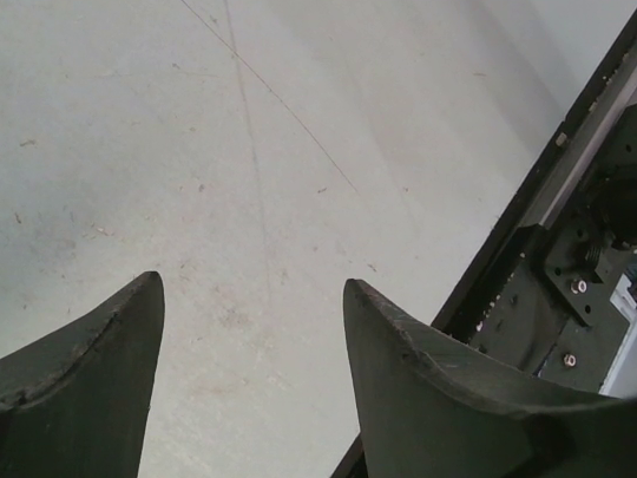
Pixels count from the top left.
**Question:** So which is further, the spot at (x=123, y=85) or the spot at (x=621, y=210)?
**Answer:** the spot at (x=621, y=210)

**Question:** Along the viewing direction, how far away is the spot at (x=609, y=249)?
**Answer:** around 41.7 centimeters

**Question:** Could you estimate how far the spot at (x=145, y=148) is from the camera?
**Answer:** around 26.0 centimeters

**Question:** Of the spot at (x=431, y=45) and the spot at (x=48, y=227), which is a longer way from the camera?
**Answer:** the spot at (x=431, y=45)

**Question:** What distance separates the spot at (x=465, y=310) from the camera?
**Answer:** around 36.0 centimeters

